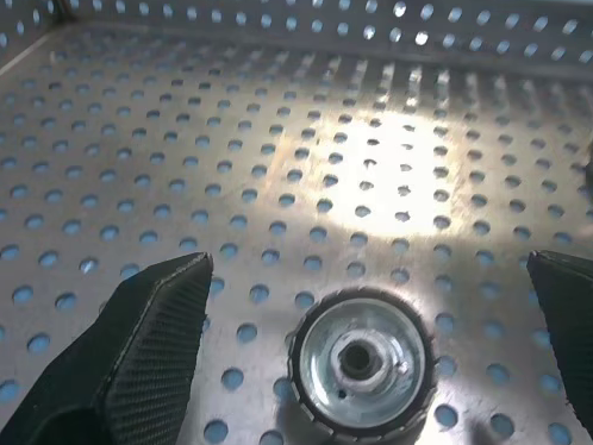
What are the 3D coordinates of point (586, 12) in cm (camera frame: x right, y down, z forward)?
(15.3, -11.1, 23.4)

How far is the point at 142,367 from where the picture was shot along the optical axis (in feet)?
0.230

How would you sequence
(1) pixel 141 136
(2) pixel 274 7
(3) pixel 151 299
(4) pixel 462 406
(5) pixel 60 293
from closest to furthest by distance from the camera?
(3) pixel 151 299
(4) pixel 462 406
(5) pixel 60 293
(1) pixel 141 136
(2) pixel 274 7

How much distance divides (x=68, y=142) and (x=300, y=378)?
153 millimetres

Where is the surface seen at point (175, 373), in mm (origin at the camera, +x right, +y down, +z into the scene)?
(-21, 27, 82)

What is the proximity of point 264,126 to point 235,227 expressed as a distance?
0.207 feet

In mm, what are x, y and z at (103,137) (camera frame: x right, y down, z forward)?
(-85, -37, 207)

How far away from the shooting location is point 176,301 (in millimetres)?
86

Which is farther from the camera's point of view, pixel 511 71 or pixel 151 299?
pixel 511 71

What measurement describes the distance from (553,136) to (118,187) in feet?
0.627

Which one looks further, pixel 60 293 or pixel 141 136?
pixel 141 136

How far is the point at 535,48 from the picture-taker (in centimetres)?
24.3

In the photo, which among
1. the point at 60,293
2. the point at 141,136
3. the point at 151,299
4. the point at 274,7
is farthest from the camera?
the point at 274,7

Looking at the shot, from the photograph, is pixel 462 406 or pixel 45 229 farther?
pixel 45 229

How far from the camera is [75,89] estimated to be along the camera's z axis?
23.5 cm

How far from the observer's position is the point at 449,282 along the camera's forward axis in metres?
0.151

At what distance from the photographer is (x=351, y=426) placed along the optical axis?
0.112 m

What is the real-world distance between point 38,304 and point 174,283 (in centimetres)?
8.7

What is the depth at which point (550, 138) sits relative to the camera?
20.6cm

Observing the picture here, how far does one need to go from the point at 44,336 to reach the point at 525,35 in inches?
10.33

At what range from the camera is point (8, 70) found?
248mm

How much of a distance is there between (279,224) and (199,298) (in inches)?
3.00

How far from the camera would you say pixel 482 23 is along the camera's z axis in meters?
0.246
